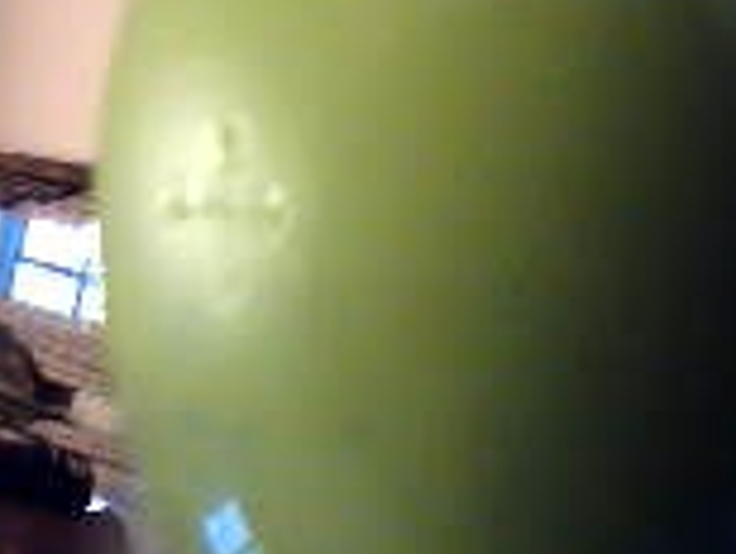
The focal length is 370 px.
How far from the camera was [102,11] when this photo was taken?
5.723ft

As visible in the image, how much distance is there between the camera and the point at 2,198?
72.84 inches

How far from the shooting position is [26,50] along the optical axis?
166.8 cm

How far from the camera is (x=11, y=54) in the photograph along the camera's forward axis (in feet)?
5.378

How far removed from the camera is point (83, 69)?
6.234ft

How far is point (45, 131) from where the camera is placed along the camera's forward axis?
78.60 inches

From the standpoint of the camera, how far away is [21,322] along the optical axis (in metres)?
2.048

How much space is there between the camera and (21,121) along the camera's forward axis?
6.230 feet
